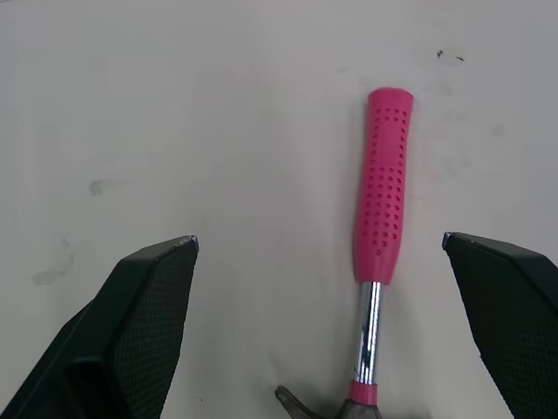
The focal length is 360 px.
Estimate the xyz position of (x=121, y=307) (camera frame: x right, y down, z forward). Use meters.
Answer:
(-0.027, 0.017, 0.062)

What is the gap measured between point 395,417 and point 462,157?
0.12 metres

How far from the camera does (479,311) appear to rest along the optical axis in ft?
0.27

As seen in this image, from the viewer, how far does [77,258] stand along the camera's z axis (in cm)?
18.7

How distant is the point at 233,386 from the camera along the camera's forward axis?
0.15 m

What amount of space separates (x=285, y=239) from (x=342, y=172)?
0.147 ft

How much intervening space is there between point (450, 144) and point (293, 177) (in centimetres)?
8.1

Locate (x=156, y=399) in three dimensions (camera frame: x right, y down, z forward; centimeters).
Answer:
(-2.4, 3.7, 7.1)

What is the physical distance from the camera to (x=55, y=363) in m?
0.06

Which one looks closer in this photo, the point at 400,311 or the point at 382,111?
the point at 400,311

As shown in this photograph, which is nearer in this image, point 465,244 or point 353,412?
point 465,244

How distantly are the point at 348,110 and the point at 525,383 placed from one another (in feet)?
0.51

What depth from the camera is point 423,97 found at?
0.633 feet

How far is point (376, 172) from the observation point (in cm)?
16.8

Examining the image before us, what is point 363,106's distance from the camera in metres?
0.20

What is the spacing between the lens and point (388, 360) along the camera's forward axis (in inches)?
5.85

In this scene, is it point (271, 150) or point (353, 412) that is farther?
point (271, 150)
